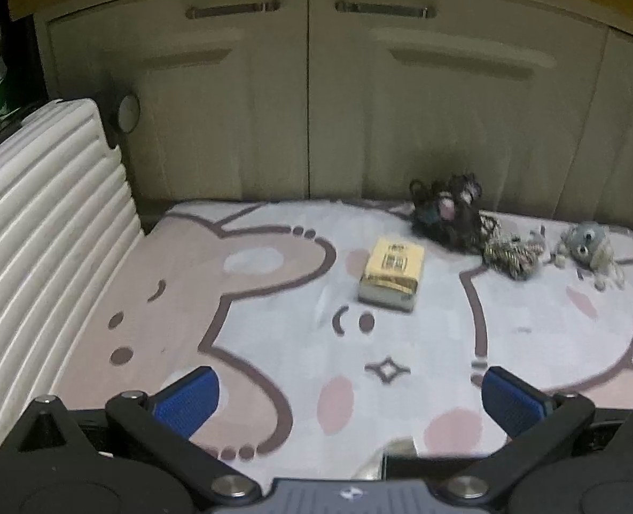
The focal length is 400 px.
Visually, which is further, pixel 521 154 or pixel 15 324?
pixel 521 154

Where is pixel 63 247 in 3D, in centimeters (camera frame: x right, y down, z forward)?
(-25.2, -1.2, 33.9)

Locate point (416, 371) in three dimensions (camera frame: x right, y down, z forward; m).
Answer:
(0.083, 0.096, 0.319)

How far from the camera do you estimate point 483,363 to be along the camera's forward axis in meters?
0.320

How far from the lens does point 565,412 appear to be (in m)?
0.076

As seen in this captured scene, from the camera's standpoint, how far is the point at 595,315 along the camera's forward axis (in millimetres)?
358

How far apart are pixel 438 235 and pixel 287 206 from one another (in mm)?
190

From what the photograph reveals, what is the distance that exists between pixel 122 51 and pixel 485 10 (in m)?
0.424

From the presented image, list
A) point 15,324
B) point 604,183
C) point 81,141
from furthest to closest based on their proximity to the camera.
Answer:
point 604,183
point 81,141
point 15,324

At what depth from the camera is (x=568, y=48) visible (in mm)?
350

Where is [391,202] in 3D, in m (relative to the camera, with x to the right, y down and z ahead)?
(0.095, -0.071, 0.505)

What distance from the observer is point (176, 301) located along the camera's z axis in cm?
39.2

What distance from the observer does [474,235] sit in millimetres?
428

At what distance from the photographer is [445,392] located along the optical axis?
0.987 ft

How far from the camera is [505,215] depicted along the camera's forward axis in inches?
19.18

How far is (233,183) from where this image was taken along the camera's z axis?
0.521m

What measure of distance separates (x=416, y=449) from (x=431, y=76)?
381 millimetres

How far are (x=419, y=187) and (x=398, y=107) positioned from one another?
99mm

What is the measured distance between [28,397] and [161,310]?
16.6 cm

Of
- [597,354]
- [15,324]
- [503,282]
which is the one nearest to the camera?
[15,324]

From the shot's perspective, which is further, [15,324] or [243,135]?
[243,135]

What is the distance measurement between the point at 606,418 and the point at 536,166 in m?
0.472

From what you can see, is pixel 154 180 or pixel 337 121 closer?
pixel 337 121
